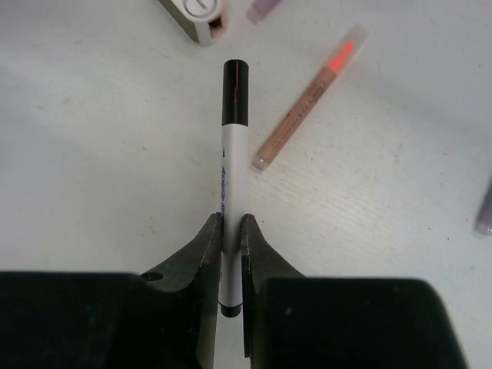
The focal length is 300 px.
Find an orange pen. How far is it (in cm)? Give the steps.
Position in the image: (307, 96)
Edges: (257, 167), (363, 27)
Span in pixels = sqrt((363 - 257)**2 + (167 - 27)**2) = 176 px
Physical span ~ 12.6 cm
Distance = focal length * physical span / span in pixels = 300 * 12.6 / 176 = 21.5 cm
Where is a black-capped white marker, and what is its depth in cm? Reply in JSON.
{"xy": [233, 154], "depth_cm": 13.5}
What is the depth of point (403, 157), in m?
0.20
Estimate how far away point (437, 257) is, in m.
0.20
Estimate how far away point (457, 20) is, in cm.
21.2
